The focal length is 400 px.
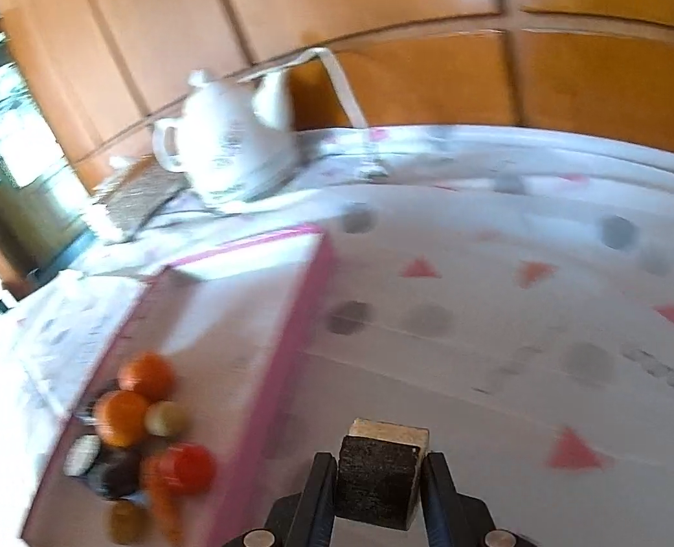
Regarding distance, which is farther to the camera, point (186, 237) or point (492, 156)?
point (186, 237)

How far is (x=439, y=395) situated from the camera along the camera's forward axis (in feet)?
0.663

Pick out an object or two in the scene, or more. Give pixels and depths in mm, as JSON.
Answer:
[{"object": "dark block", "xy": [380, 477], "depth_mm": 98}]

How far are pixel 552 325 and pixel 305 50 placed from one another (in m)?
0.471

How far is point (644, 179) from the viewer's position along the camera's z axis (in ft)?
0.889

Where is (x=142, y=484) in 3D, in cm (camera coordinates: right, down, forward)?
(-12.1, 11.7, 19.3)

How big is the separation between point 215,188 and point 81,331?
0.256 m

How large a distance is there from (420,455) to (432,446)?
9.2cm

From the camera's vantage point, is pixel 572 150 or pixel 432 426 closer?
pixel 432 426

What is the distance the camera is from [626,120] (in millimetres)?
309

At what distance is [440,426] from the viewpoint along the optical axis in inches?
7.36

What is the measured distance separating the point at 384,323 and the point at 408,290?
0.109 ft

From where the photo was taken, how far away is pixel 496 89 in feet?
1.263

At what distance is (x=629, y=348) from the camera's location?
18.4 cm

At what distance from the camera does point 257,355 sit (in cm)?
26.8

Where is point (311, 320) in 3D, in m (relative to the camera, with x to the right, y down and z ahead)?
(-0.018, 0.032, 0.276)

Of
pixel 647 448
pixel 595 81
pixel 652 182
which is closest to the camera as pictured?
pixel 647 448

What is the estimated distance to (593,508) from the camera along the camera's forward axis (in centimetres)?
12.6
